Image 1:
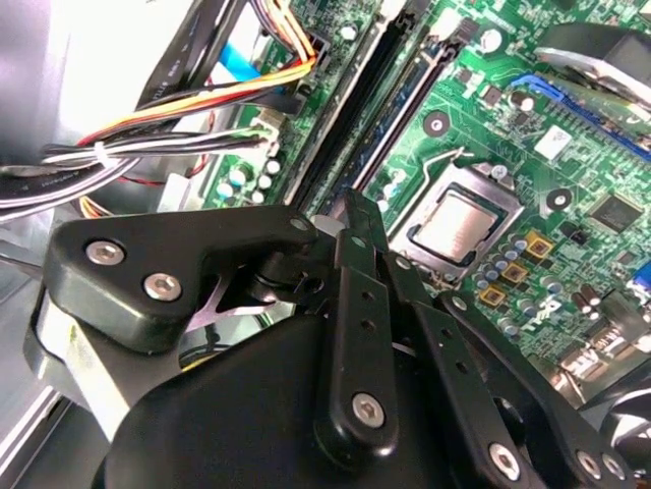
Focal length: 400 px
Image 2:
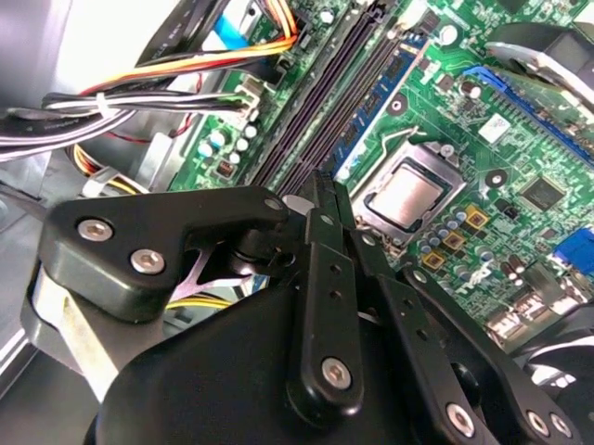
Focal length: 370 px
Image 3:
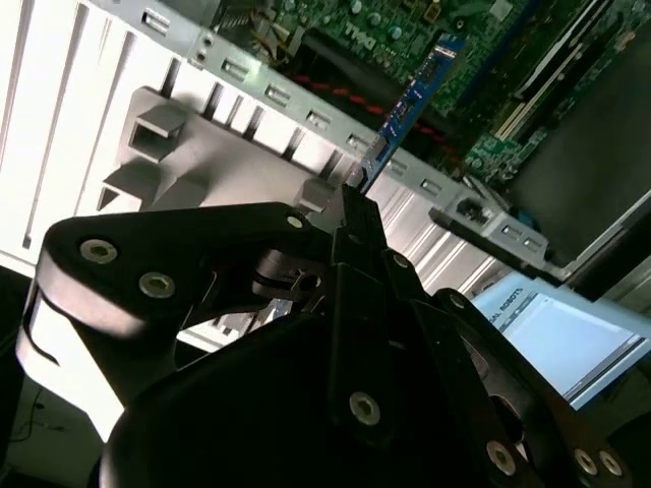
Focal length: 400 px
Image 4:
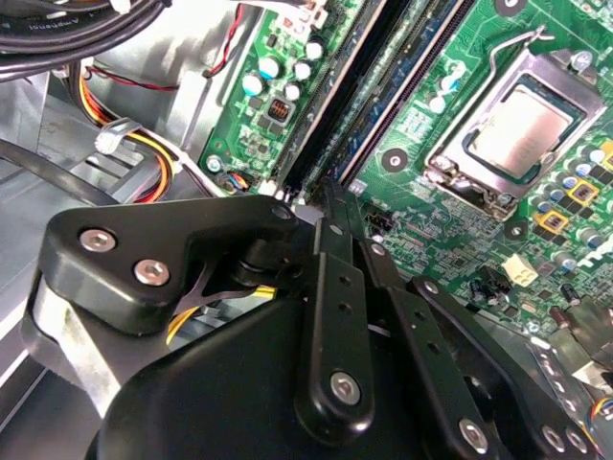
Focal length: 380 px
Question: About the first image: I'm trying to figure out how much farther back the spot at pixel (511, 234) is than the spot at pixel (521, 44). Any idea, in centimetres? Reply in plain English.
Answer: The spot at pixel (511, 234) sits 4.3cm further back.

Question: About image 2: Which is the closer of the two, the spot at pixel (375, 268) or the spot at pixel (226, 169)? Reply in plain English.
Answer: The spot at pixel (375, 268), it seems.

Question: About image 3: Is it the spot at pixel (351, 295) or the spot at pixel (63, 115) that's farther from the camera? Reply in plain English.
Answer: That would be the spot at pixel (63, 115).

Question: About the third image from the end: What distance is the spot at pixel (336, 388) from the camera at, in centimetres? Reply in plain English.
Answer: I'd say 6.2cm.

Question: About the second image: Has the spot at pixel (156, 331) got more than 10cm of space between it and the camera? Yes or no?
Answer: no

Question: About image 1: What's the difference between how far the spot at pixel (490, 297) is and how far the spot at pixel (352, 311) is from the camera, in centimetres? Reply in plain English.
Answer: About 13.6cm further away.

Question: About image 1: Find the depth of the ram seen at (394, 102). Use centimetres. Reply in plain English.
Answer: 17.6cm from the camera.

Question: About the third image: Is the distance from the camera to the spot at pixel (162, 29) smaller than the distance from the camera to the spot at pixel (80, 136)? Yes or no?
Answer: yes

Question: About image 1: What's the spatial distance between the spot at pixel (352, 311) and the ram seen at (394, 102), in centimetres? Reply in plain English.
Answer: My estimate is 12.0cm.

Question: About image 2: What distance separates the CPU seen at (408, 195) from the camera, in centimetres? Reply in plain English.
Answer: Close to 21.1cm.

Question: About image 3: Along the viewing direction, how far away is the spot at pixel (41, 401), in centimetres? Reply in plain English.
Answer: Its depth is about 165.6cm.

